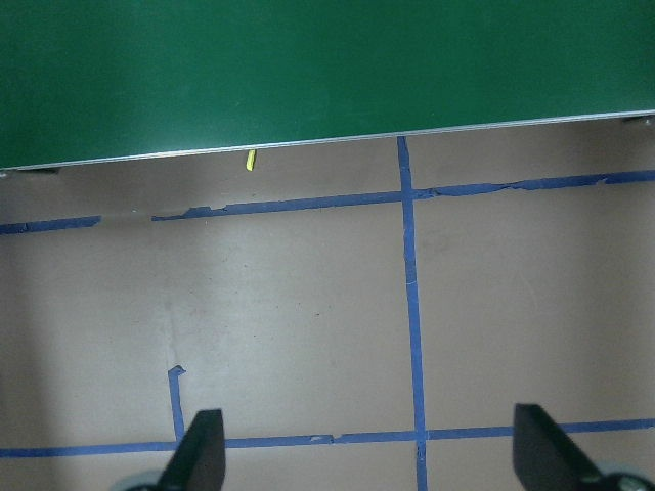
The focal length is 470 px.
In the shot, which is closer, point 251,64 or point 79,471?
point 251,64

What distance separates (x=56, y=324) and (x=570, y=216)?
1.726 ft

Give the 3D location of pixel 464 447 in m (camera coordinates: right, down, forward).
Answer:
(0.134, 0.206, 0.480)

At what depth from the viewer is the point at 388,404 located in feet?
1.575

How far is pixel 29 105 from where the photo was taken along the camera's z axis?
393 mm

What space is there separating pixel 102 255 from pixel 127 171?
89 mm

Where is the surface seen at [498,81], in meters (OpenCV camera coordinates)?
(0.131, -0.128, 0.371)

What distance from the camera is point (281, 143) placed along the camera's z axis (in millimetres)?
383

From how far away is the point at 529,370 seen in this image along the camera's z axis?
0.468 meters

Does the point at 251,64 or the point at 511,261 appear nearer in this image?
the point at 251,64

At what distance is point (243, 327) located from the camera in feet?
1.575

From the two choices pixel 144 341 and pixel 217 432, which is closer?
pixel 217 432

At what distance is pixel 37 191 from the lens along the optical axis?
0.476 m

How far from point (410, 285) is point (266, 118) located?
21.0 cm

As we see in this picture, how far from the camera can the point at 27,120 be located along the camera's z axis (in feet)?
1.293

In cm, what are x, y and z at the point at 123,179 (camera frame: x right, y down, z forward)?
(-20.7, -6.5, 46.9)

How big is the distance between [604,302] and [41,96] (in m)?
0.539

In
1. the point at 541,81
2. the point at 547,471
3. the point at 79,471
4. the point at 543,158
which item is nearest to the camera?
the point at 547,471

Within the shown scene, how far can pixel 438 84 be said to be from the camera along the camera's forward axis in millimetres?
375

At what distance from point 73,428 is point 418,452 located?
36.6cm

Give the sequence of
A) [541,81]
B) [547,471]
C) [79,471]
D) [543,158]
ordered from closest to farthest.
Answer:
[547,471]
[541,81]
[543,158]
[79,471]

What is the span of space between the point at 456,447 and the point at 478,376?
77mm

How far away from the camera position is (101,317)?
19.20 inches
